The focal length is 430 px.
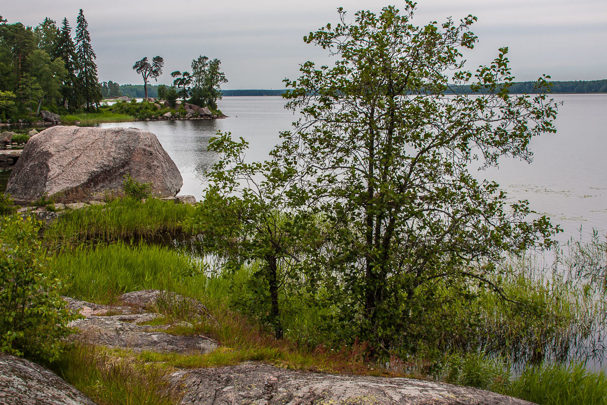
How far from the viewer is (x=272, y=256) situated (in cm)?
591

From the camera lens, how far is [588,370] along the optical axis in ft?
24.1

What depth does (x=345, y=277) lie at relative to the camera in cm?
607

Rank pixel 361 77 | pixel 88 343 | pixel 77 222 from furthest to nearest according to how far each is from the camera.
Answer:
pixel 77 222
pixel 361 77
pixel 88 343

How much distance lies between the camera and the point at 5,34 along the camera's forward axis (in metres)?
73.8

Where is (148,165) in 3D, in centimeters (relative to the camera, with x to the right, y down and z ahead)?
(-636, -153, 1775)

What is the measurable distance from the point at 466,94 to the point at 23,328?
5.78 m

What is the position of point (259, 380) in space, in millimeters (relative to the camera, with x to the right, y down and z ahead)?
(-391, 1594, 3855)

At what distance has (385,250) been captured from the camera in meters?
5.49

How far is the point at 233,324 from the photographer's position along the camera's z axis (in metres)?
5.99

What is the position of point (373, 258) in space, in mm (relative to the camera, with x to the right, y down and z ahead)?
(882, 709, 5473)

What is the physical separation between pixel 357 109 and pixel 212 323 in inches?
142

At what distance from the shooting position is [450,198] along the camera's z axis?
551 cm

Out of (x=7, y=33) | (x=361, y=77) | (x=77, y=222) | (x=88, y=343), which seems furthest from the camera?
(x=7, y=33)

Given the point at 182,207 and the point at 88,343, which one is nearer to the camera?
the point at 88,343

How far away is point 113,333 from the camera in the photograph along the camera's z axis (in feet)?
17.0

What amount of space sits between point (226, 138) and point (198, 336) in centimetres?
262

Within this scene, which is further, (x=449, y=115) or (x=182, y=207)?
(x=182, y=207)

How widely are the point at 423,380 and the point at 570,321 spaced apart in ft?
19.4

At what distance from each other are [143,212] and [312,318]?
9.20 m

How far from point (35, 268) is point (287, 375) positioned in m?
2.44

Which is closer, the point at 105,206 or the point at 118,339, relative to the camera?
the point at 118,339

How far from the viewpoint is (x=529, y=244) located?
5395 mm
